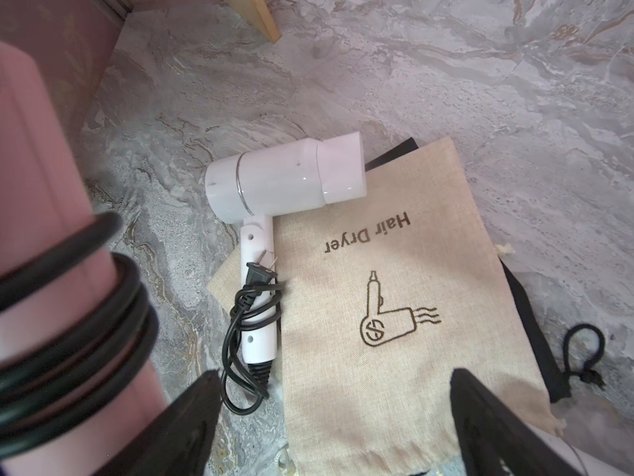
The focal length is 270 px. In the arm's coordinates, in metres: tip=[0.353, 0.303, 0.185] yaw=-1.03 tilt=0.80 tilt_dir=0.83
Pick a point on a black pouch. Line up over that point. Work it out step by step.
Black pouch: pixel (526, 313)
Where the gripper would land: (380, 348)
Offset right in the picture ≈ 0.114 m
Offset up in the picture ≈ 0.028 m
Picture right, in the arm's axes = (cos(yaw), sin(yaw)) = (cos(-1.03), sin(-1.03)) = (0.515, -0.857)
Picture up, in the arm's axes = (-sin(yaw), cos(yaw)) = (0.857, 0.515)
Move = offset right · picture right + offset up · picture up = 0.114 · (0.515, -0.857) + 0.028 · (0.857, 0.515) = (0.083, -0.083) m
Target = tip + move = (0.353, 0.303) + (0.083, -0.083) = (0.436, 0.220) m
Length of the move = √(0.083² + (-0.083)²) = 0.117 m
Lined up to begin with (within 0.02 m)? 0.117 ≥ 0.02, so no
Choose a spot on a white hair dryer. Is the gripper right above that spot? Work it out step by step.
White hair dryer: pixel (283, 181)
Where the gripper would land: (380, 348)
Offset right in the picture ≈ -0.077 m
Offset up in the picture ≈ 0.135 m
Picture right, in the arm's axes = (cos(yaw), sin(yaw)) = (cos(-1.03), sin(-1.03)) = (0.515, -0.857)
Picture up, in the arm's axes = (-sin(yaw), cos(yaw)) = (0.857, 0.515)
Move = offset right · picture right + offset up · picture up = -0.077 · (0.515, -0.857) + 0.135 · (0.857, 0.515) = (0.076, 0.136) m
Target = tip + move = (0.353, 0.303) + (0.076, 0.136) = (0.429, 0.439) m
Length of the move = √(0.076² + 0.136²) = 0.156 m
Lined up (within 0.02 m)? 0.156 ≥ 0.02, so no
